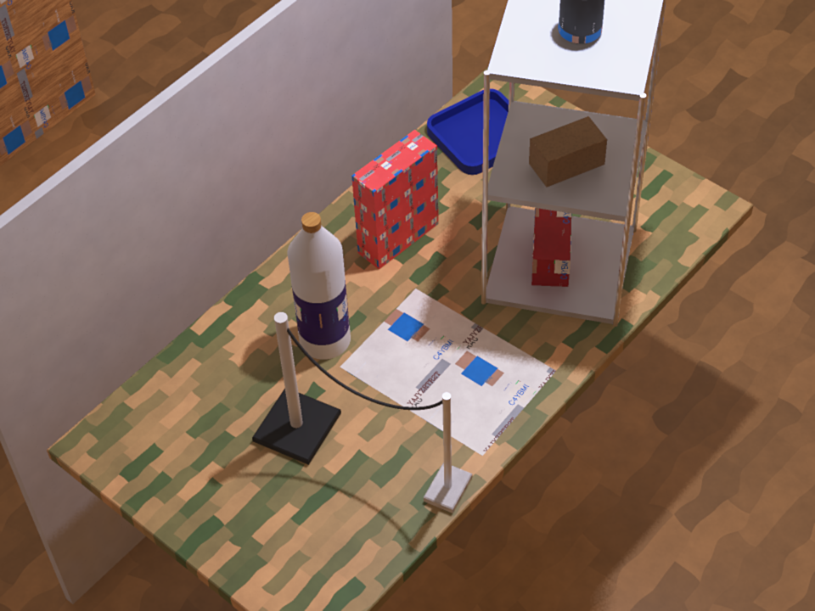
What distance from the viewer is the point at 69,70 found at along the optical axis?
394.8cm

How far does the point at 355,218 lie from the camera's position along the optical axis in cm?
278.1

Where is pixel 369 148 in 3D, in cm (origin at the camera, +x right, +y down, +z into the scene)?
(-7.5, -31.3, 318.4)

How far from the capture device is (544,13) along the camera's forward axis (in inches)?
95.46

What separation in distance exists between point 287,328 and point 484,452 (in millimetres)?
409

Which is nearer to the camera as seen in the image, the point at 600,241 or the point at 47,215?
the point at 47,215

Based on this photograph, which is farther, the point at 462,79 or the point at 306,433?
the point at 462,79

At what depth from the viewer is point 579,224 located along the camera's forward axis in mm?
2866

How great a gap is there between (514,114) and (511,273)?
294 mm

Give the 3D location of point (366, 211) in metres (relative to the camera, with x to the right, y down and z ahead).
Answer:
(-0.070, -0.160, 2.733)

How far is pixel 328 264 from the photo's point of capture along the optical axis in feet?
8.306

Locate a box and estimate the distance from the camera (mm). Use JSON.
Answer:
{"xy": [396, 198], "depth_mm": 2734}

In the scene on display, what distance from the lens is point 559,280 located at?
2.766 meters

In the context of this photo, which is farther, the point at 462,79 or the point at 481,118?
the point at 462,79

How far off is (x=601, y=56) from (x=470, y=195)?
2.026 ft

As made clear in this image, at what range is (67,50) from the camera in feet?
12.818

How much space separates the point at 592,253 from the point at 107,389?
0.904 meters

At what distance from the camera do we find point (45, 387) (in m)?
2.735
